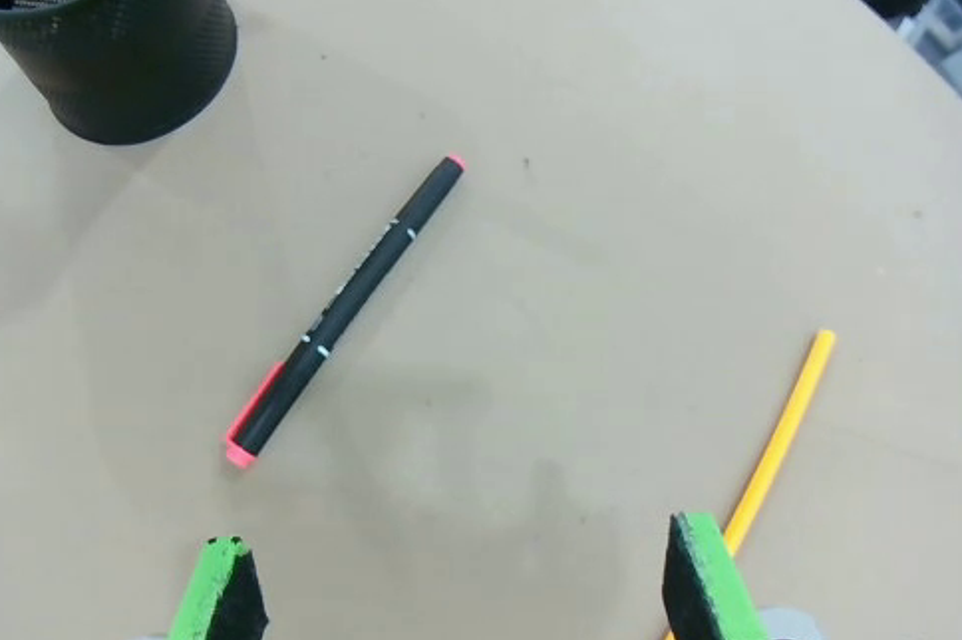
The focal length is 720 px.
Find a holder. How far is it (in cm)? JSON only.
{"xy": [94, 4], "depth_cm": 15.8}
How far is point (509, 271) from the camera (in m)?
0.257
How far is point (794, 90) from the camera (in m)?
0.282
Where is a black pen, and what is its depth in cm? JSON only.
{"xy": [346, 307], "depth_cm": 24.1}
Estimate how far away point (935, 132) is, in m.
0.294
